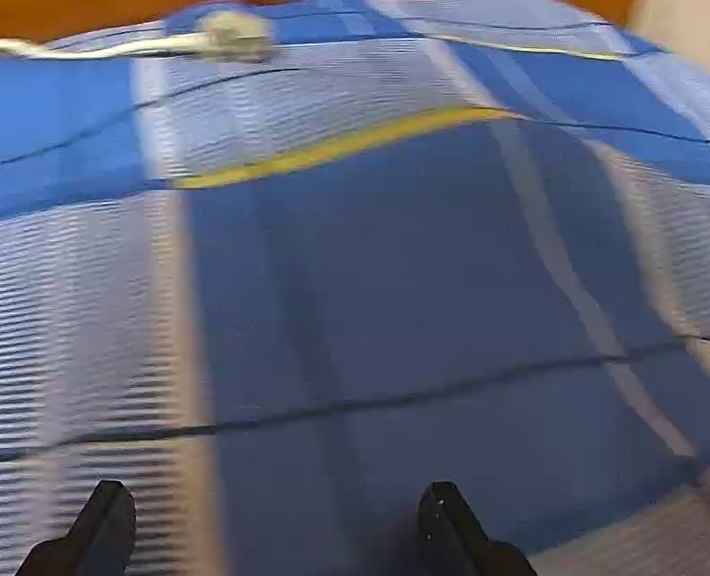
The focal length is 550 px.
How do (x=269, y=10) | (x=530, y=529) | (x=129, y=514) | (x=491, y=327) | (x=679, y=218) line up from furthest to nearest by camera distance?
(x=269, y=10), (x=679, y=218), (x=491, y=327), (x=530, y=529), (x=129, y=514)

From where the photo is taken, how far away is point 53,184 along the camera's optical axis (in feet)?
0.667

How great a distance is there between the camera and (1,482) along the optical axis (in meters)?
0.114

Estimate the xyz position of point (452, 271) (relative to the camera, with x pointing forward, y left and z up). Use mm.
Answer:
(184, -33, 6)

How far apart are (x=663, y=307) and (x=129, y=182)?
0.215m

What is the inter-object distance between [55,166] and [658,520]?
0.263 m

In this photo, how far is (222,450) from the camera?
0.428 ft

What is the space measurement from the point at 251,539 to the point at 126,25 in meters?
0.389

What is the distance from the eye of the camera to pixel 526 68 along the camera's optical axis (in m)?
0.324

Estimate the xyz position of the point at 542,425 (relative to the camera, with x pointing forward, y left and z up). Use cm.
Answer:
(14.5, -5.4, -3.7)

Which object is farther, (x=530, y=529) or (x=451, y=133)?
(x=451, y=133)

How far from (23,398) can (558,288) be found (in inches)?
6.95

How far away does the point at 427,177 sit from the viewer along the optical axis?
20.3cm

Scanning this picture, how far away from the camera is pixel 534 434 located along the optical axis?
0.469 feet

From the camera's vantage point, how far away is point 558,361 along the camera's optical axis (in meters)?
0.162

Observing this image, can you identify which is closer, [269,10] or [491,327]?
[491,327]

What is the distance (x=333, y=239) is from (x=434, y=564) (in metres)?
0.117

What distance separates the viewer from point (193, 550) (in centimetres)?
11.1

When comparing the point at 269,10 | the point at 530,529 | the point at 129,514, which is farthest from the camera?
the point at 269,10

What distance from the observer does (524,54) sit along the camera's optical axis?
1.118 feet

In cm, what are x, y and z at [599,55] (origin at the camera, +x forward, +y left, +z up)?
(36.2, -19.0, 17.8)

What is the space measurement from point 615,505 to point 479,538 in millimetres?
64
